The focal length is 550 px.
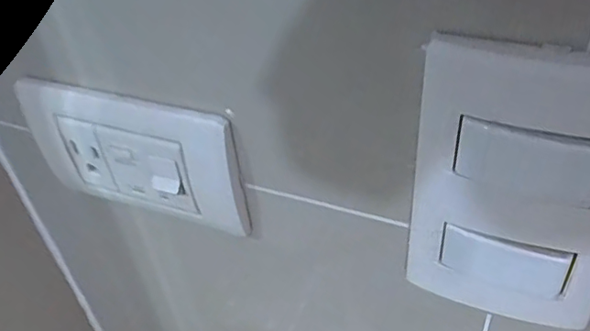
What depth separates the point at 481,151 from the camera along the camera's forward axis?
170 mm

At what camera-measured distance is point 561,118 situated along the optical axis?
0.501ft

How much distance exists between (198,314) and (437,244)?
0.210 metres

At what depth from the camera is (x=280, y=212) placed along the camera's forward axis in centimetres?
25.1

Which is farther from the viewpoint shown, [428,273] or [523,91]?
[428,273]

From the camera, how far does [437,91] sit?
0.546ft

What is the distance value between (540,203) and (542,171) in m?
0.014

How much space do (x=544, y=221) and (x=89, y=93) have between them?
0.628 feet

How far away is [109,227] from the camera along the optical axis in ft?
1.084

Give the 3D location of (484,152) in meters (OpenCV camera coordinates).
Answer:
(0.059, -0.004, 0.170)

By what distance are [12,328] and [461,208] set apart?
1.744 ft

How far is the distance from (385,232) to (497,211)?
0.059 m

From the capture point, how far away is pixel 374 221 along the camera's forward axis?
0.749ft

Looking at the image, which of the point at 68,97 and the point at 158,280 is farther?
the point at 158,280

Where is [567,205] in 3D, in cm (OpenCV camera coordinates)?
(8.4, 1.2, 17.0)

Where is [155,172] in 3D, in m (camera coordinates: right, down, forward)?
(-0.064, 0.003, 0.251)

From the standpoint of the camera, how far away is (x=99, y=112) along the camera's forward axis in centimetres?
24.5

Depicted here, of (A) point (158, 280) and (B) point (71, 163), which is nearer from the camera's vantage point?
(B) point (71, 163)

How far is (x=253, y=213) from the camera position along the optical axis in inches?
10.16

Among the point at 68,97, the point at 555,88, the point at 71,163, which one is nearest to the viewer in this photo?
the point at 555,88

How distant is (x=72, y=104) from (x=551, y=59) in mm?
198

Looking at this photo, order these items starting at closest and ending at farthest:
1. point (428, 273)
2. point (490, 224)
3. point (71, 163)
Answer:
point (490, 224) → point (428, 273) → point (71, 163)

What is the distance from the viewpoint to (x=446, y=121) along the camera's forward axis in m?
0.171
